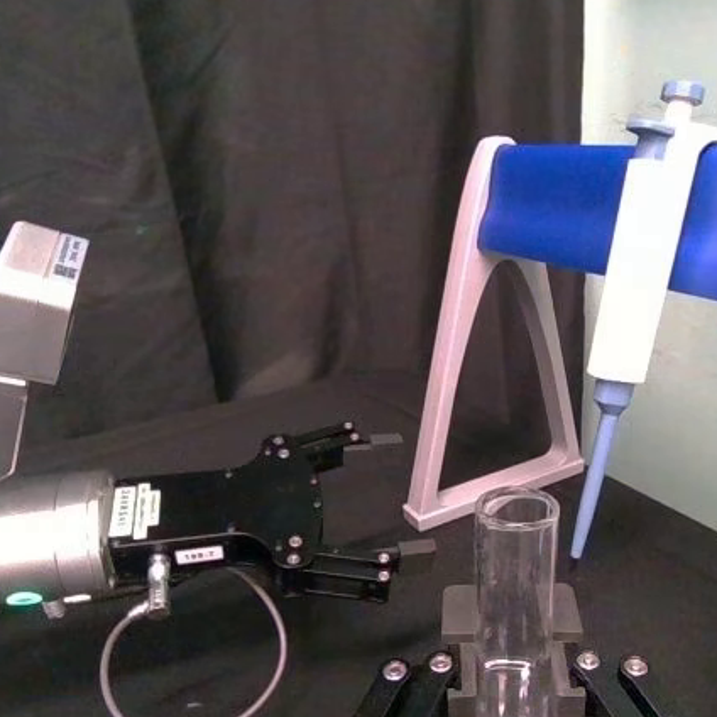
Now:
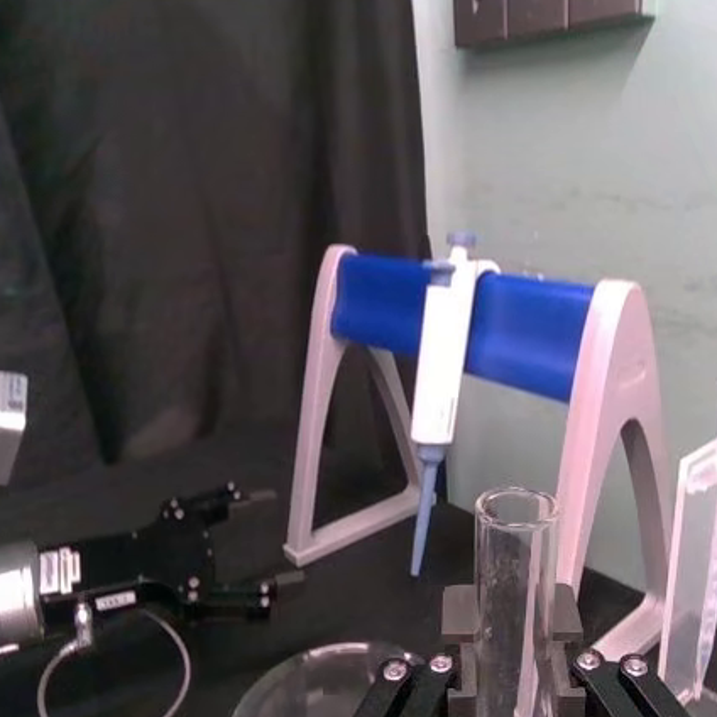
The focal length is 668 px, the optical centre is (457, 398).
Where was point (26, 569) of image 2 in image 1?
[92, 503]
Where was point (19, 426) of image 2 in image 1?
[66, 302]
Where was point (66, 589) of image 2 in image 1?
[141, 534]
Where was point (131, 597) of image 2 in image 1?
[218, 552]
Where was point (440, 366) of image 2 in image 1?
[639, 273]
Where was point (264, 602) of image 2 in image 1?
[383, 575]
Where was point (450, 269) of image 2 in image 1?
[666, 134]
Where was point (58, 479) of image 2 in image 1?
[169, 414]
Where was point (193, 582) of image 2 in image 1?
[295, 541]
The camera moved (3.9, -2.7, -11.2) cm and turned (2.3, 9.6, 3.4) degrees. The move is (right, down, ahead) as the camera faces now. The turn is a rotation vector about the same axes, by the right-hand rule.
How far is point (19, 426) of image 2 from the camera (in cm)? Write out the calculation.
In image 1: (66, 302)
Lens distortion: small
Corrected for the turn = (66, 302) rotated by (-2.3, -9.6, -3.4) degrees = (-105, 349)
Disparity in x = -105 - 19 = -124 px
Pixels from centre = -105 - 457 = -562 px
Depth = (focal length * move right - pixels from centre * move ahead) / disparity = (668 * 3.9 - (-562) * (-11.2)) / (-124) = (2605.2 - 6294.4) / (-124) = -3689.2 / (-124) = 29.8 cm
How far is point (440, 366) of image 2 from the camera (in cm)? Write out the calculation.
In image 1: (639, 273)
Lens distortion: small
Corrected for the turn = (639, 273) rotated by (-2.3, -9.6, -3.4) degrees = (516, 297)
Disparity in x = 516 - 440 = 76 px
Pixels from centre = 516 - 457 = 59 px
Depth = (focal length * move right - pixels from centre * move ahead) / disparity = (668 * 3.9 - 59 * (-11.2)) / 76 = (2605.2 - (-660.8)) / 76 = 3266 / 76 = 43.0 cm
